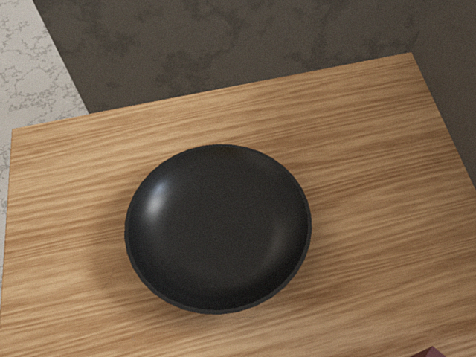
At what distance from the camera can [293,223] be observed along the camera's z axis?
1.058 feet

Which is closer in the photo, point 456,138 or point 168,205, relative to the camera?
point 168,205

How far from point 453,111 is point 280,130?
159 millimetres

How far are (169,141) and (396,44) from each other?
657 mm

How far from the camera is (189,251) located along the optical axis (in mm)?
323

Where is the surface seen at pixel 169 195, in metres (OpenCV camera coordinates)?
(-0.057, 0.015, 0.344)

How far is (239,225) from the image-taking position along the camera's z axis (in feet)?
1.096

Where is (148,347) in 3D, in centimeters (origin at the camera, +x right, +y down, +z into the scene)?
(-6.4, 12.0, 29.0)

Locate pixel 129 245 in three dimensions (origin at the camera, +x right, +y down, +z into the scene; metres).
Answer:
(-0.080, 0.049, 0.304)

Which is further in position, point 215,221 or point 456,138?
point 456,138

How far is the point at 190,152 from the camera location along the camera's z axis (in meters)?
0.348

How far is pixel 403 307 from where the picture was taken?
30.1cm

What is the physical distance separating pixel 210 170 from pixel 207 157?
0.012 metres

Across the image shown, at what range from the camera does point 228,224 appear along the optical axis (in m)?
0.335

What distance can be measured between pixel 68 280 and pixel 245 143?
0.622ft

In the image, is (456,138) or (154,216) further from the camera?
(456,138)

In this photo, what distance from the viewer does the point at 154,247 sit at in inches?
12.56

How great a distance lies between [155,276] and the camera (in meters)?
0.300

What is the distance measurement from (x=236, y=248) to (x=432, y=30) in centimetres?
28.5

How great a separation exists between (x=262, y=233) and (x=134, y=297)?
0.110m

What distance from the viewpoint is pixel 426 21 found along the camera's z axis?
0.407 meters
